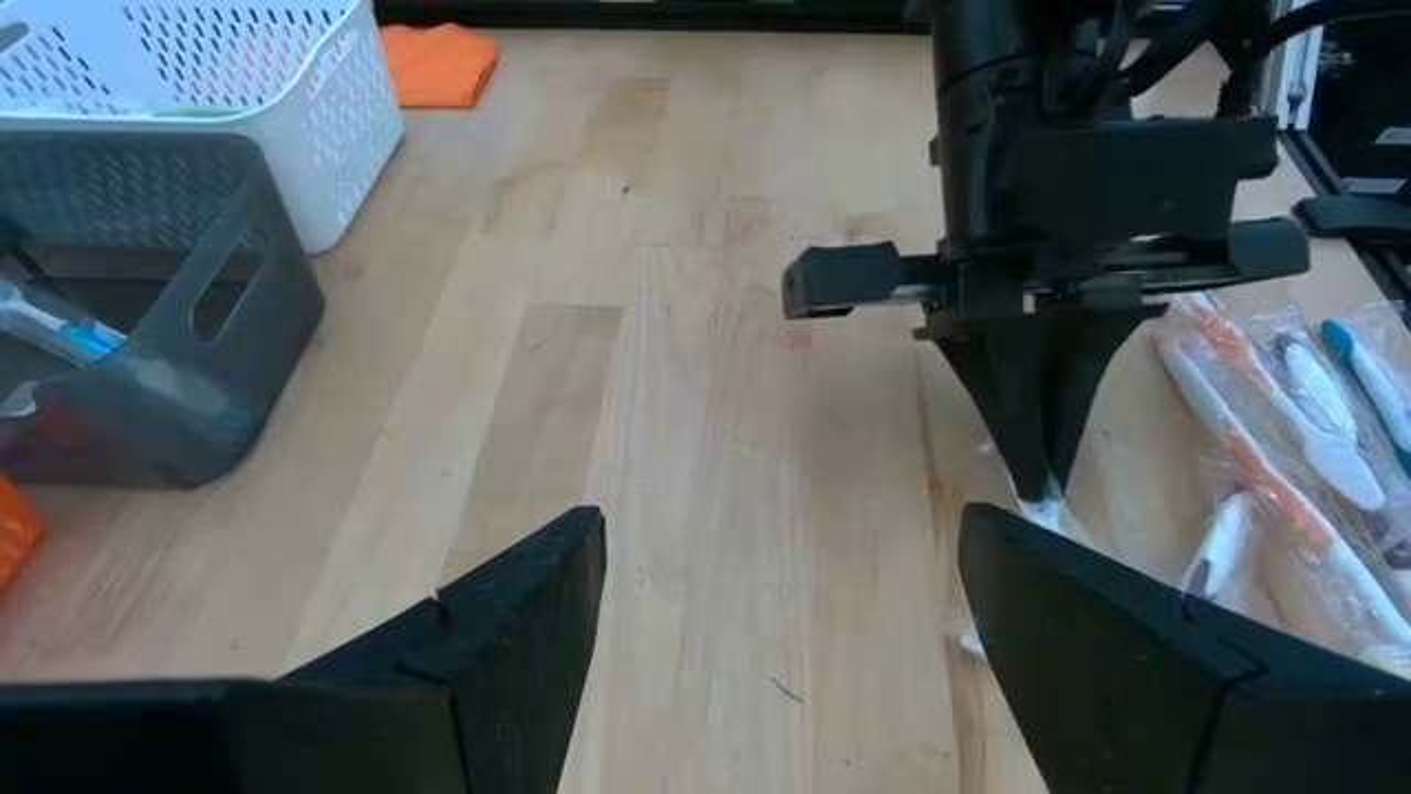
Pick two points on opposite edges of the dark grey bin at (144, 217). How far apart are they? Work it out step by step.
Real size ≈ 15.5 cm
Edge pixels: (162, 135), (162, 486)
Apparent size = 486 - 135 = 351 px
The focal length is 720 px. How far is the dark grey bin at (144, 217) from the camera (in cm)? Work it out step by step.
Depth = focal length * real size / apparent size = 720 * 15.5 / 351 = 31.8 cm
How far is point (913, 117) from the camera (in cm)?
44.8
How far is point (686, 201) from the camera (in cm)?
40.1
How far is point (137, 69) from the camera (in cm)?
43.6
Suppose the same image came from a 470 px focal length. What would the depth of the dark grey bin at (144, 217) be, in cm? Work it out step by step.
Depth = focal length * real size / apparent size = 470 * 15.5 / 351 = 20.8 cm
